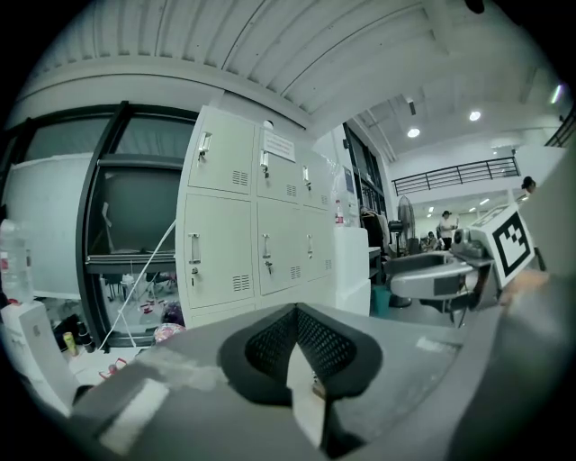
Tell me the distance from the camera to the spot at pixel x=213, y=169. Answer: 48 centimetres
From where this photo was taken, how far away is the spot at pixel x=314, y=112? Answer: 141 centimetres
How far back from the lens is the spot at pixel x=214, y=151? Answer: 48 centimetres
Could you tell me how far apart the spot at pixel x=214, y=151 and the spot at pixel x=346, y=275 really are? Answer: 106 centimetres
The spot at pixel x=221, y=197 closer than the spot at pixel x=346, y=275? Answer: Yes
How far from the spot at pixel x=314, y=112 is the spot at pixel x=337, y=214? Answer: 149 centimetres
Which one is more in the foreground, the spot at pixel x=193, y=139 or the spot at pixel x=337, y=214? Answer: The spot at pixel x=193, y=139
